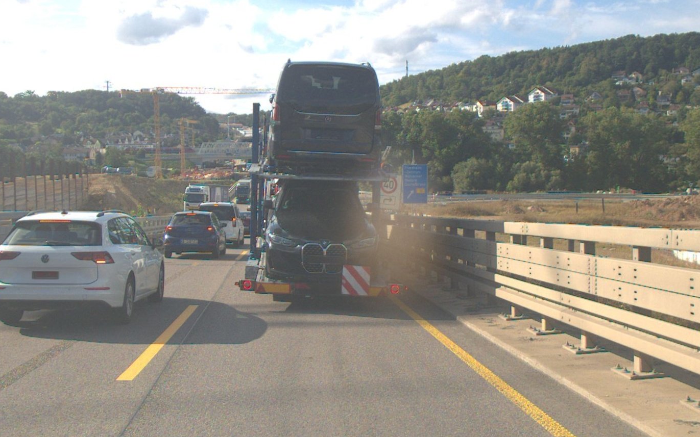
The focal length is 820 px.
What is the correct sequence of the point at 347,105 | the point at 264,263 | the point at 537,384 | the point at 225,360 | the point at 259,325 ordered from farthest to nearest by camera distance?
the point at 264,263
the point at 347,105
the point at 259,325
the point at 225,360
the point at 537,384

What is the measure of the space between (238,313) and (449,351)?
3.92 m

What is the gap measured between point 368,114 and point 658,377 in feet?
21.8

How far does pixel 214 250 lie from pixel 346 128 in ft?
43.6

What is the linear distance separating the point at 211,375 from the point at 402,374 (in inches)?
71.1

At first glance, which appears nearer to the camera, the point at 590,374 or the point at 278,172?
the point at 590,374

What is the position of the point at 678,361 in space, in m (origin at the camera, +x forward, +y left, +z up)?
(6.71, -2.60, -1.08)

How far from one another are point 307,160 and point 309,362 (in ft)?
17.2

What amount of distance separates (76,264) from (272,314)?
334 centimetres

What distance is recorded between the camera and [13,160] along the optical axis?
226 ft

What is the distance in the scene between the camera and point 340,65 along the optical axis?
13.0 m

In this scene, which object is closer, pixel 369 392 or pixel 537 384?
pixel 369 392

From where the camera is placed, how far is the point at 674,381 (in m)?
7.36

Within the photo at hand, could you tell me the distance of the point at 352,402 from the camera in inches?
265

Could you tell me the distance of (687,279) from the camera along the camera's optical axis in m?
6.58

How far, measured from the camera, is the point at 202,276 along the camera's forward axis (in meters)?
18.7

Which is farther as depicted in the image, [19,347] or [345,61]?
[345,61]

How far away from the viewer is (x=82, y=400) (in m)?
6.60

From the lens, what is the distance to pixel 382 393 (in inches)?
279

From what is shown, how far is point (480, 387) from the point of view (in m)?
7.44

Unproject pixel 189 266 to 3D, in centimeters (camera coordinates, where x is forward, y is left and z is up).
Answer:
(2183, 429, -122)

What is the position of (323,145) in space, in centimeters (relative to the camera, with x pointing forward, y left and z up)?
(1310, 42, 110)

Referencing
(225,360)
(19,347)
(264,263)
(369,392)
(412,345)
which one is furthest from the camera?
(264,263)
